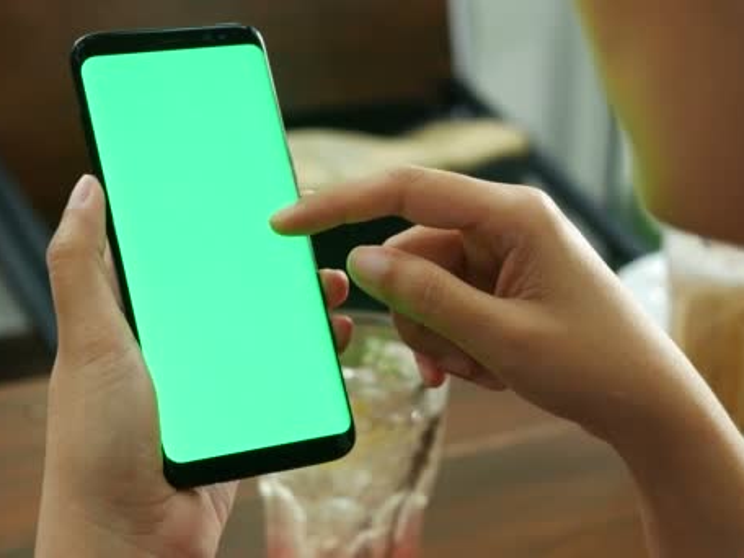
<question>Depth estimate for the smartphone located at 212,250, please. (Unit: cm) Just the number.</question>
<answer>61</answer>
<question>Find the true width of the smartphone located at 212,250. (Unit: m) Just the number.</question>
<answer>0.06</answer>
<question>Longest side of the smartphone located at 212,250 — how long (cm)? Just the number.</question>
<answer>15</answer>
